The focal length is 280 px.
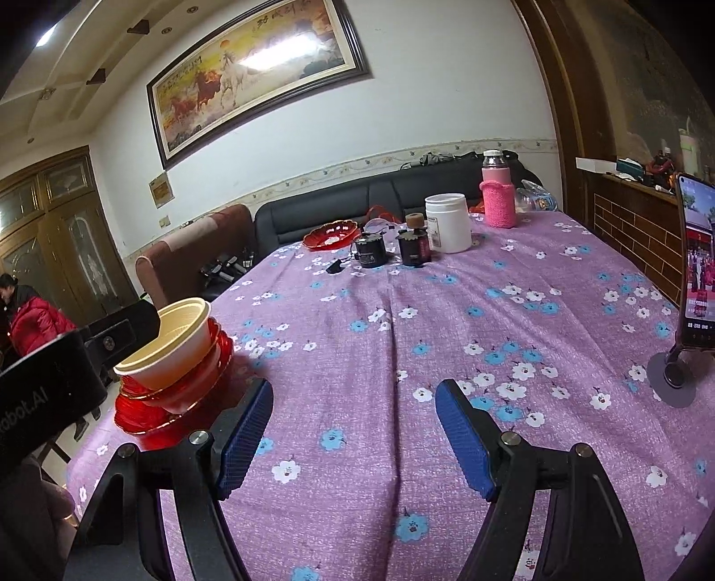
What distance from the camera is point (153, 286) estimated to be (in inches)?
46.85

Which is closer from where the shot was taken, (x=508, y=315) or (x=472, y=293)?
(x=508, y=315)

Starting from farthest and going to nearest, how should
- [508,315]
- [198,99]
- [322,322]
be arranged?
[198,99] → [322,322] → [508,315]

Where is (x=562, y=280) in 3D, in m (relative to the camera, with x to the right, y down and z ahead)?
(0.317, -0.042, 0.326)

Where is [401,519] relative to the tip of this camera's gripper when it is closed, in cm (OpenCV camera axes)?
(3.3, 11.0, 1.7)

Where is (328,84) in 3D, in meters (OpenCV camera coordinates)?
(-0.161, -1.484, 1.359)

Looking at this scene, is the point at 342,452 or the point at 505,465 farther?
the point at 342,452

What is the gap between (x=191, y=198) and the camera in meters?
1.967

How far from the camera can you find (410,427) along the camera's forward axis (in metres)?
0.217

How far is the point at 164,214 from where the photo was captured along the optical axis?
2097 mm

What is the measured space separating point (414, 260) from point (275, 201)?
5.148 ft

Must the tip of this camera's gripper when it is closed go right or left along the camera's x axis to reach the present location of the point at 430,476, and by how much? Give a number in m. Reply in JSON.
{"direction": "right", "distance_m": 0.057}

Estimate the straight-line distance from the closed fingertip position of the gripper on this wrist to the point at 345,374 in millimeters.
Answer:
173

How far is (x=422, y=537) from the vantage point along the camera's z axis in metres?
0.130

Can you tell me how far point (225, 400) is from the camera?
29.9cm

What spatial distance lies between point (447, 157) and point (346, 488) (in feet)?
5.799

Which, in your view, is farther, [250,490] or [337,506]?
[250,490]

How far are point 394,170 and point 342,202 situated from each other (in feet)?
1.414

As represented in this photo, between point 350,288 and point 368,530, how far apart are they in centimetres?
37.9

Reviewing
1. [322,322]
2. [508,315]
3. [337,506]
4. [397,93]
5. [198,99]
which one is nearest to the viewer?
[337,506]

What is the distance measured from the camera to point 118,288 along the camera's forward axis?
2372 millimetres

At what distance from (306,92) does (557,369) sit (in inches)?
79.02

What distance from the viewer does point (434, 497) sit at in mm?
155

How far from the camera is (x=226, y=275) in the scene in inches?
57.03

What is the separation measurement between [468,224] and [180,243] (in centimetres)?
145.5

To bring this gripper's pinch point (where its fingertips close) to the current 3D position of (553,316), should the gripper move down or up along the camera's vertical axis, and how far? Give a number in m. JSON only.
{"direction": "up", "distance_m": 0.027}

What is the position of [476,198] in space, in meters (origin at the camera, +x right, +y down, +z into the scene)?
(0.704, -0.631, 1.362)
